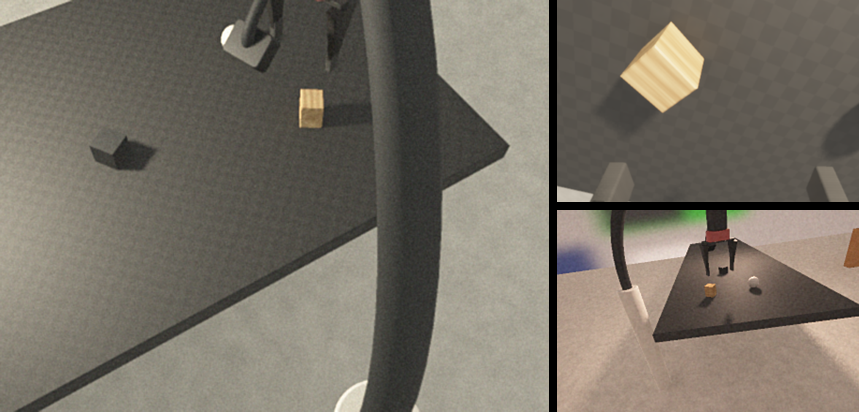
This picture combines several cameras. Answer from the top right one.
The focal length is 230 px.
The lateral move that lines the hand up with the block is 2.9 cm left.
